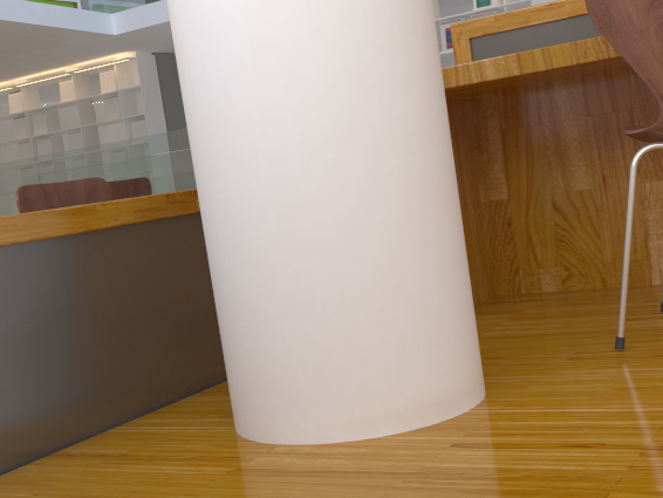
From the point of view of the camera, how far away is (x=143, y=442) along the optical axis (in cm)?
175

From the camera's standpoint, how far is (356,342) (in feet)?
5.06

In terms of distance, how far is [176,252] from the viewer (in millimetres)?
2112

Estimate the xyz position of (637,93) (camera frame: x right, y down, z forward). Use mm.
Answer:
(766, -389, 2606)

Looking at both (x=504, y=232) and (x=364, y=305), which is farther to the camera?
(x=504, y=232)

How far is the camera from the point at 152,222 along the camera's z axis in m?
2.06

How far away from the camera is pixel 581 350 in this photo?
1963mm

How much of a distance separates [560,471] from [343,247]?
0.46 meters

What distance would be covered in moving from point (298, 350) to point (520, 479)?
0.43 m

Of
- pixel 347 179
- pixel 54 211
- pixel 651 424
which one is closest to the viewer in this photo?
pixel 651 424

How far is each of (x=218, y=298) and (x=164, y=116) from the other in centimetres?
1126

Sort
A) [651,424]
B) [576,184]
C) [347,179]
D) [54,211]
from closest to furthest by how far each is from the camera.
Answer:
[651,424]
[347,179]
[54,211]
[576,184]

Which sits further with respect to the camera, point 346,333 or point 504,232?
point 504,232

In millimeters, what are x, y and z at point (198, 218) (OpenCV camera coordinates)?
(-279, -64, 2182)

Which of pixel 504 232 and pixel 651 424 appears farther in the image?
pixel 504 232

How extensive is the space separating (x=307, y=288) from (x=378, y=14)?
0.42 m

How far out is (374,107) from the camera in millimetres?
1537

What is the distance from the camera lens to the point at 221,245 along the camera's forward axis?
5.33 feet

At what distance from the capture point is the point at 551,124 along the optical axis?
107 inches

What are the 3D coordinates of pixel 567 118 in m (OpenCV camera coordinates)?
(0.61, -0.34, 2.70)

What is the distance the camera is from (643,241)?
265cm

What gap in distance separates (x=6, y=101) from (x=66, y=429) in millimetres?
14547

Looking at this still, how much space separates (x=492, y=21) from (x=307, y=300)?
151 centimetres
